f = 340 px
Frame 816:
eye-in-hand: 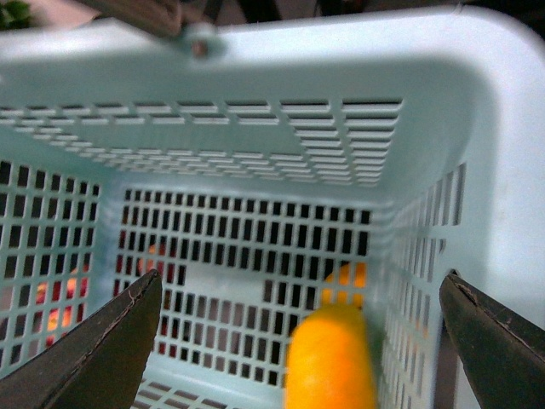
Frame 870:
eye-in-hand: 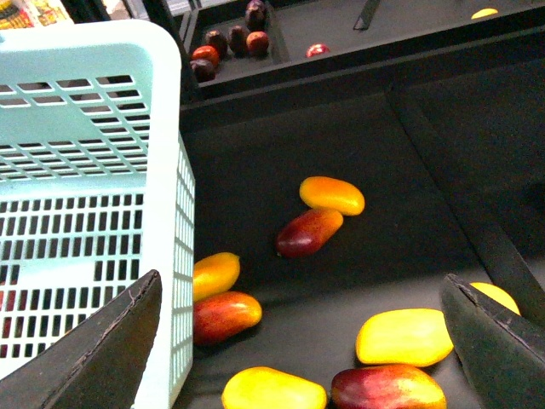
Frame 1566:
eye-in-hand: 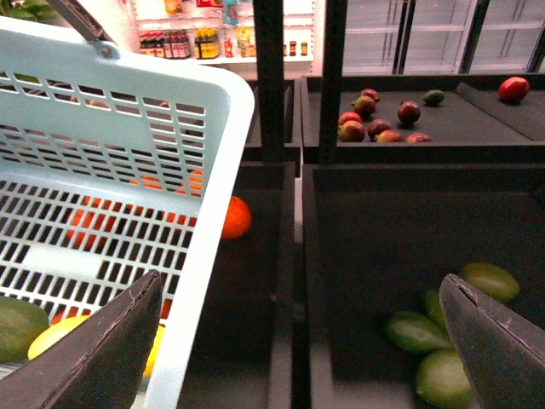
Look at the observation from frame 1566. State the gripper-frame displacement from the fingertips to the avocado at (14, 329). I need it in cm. left by 25.6 cm, then down by 19.2 cm, then forward by 14.4 cm
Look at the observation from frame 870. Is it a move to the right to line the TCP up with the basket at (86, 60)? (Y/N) N
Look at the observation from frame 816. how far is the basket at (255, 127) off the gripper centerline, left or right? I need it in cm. left by 1.8 cm
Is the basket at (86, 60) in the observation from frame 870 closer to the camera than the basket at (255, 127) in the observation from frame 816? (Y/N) N
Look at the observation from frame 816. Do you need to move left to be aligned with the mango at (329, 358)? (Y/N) N
